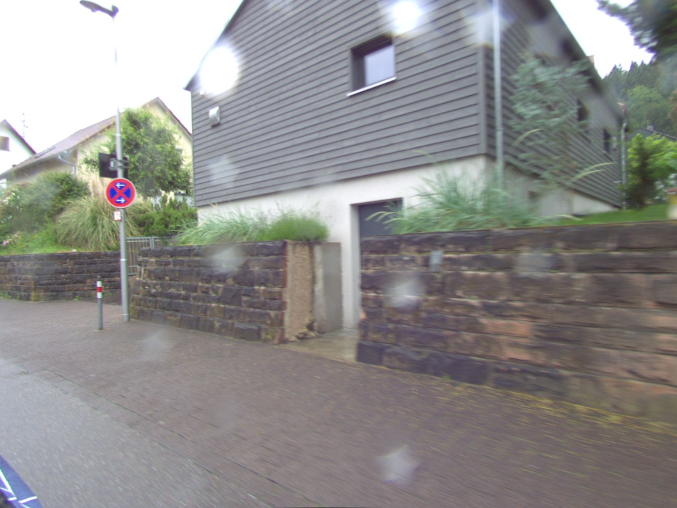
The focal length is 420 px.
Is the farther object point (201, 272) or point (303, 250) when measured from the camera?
point (201, 272)

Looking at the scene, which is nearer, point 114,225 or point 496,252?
point 496,252

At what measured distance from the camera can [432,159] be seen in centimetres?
573

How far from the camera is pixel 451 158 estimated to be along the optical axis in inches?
224

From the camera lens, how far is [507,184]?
4.70 m

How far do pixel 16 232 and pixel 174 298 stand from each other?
1453 cm

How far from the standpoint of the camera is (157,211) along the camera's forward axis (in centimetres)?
1543

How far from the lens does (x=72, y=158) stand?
71.6 feet

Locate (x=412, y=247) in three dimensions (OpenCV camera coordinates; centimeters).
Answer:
(80, -7, 461)

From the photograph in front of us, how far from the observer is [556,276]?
3624mm

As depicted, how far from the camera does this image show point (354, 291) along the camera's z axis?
685 centimetres

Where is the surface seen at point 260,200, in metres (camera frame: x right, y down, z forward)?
(-1.54, -1.03, 8.30)

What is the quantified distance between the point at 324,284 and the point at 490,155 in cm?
294

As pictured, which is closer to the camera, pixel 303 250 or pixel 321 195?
pixel 303 250

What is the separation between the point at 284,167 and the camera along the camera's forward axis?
7.79 meters

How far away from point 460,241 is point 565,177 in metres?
1.29

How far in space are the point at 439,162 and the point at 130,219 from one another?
12275mm

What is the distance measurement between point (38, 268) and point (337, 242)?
11106mm

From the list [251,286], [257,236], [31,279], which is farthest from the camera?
[31,279]

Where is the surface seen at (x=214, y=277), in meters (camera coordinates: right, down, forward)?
(-2.05, 0.38, 6.93)

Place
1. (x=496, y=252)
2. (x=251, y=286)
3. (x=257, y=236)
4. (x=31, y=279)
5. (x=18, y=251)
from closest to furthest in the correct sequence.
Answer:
(x=496, y=252)
(x=251, y=286)
(x=257, y=236)
(x=31, y=279)
(x=18, y=251)

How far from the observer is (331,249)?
265 inches

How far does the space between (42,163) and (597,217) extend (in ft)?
85.2
